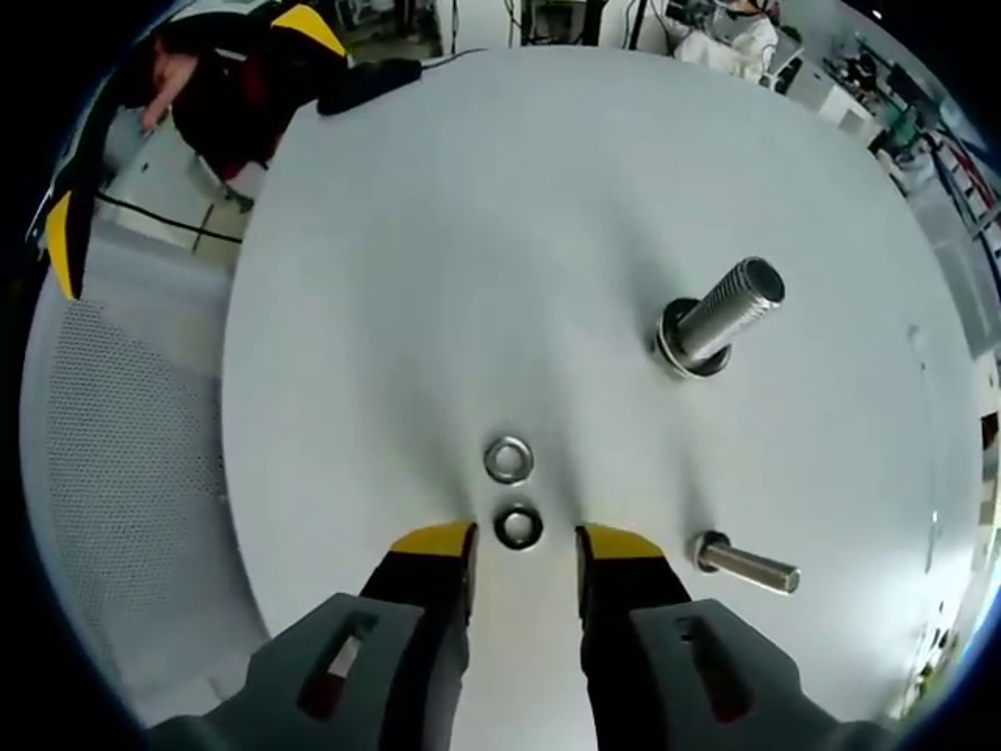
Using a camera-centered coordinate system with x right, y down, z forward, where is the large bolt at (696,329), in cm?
(6.7, -2.0, 10.7)
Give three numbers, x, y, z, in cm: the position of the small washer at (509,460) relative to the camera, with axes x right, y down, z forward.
(-0.1, 3.0, 12.9)
